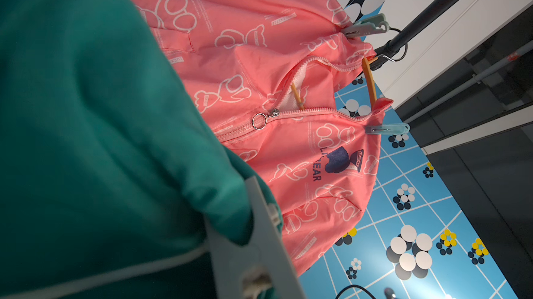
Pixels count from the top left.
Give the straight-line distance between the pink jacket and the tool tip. Right now, the pink jacket is 9.7 in from the gripper tips.
